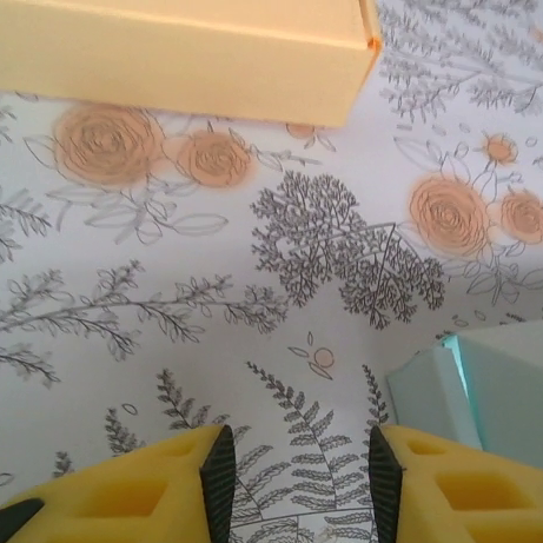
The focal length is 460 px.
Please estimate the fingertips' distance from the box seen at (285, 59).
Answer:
Around 5.4in
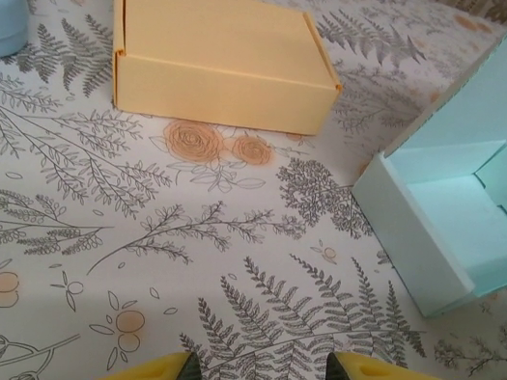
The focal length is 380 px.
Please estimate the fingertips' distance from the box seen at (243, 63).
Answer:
Around 8.2in
